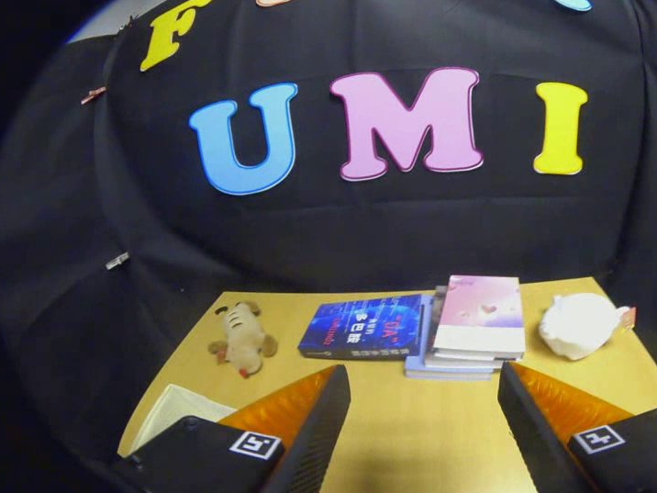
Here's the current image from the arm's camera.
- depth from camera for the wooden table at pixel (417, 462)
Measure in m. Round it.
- ~0.33m
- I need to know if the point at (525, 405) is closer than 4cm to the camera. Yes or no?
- no
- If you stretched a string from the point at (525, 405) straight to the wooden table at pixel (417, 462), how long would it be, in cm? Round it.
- ~39cm
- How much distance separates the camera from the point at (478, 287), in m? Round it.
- ~0.59m
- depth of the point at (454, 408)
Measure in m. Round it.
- ~0.41m
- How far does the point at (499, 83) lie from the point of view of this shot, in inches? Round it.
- ~21in
